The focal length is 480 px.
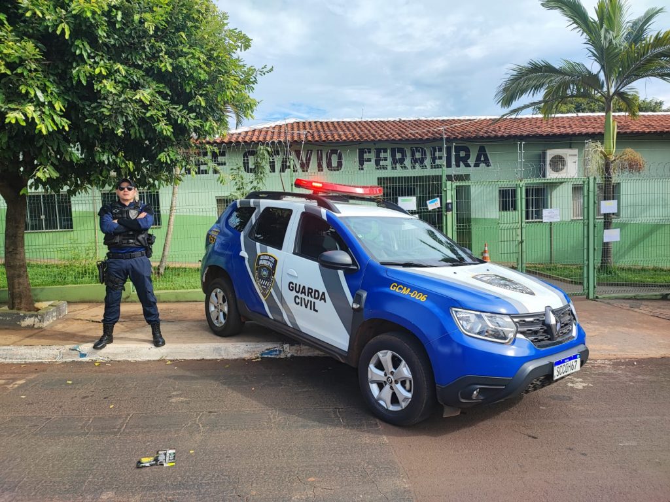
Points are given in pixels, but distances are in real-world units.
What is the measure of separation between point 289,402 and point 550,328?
7.41ft

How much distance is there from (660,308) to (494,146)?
7767 millimetres

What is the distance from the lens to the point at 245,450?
3.36m

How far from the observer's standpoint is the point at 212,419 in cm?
386

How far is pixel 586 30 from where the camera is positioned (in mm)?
10047

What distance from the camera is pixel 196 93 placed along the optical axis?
6.02 meters

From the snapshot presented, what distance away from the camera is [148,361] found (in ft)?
17.9

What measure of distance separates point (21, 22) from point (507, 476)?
6295 millimetres

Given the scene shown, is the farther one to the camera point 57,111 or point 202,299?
point 202,299

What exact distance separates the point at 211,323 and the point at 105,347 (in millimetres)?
1269

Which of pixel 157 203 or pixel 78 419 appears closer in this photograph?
pixel 78 419

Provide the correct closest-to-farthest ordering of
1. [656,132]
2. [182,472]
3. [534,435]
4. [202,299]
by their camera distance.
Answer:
[182,472] < [534,435] < [202,299] < [656,132]

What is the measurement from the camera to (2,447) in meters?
3.38

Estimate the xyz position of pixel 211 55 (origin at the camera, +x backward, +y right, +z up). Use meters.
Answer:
(-6.09, -1.58, 2.50)

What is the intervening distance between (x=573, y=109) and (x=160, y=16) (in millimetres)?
24762

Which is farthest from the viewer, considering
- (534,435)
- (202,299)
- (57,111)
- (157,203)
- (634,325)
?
(157,203)

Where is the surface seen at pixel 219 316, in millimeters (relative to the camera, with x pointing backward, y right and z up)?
(-6059, -1468, -828)

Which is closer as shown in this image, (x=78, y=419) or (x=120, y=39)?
(x=78, y=419)

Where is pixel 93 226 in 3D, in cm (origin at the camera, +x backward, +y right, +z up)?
(-886, -449, 46)

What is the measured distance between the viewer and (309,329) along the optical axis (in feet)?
15.0

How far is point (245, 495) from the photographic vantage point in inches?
111

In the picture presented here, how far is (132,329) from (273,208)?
292 centimetres

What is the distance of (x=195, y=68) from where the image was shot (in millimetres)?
5746
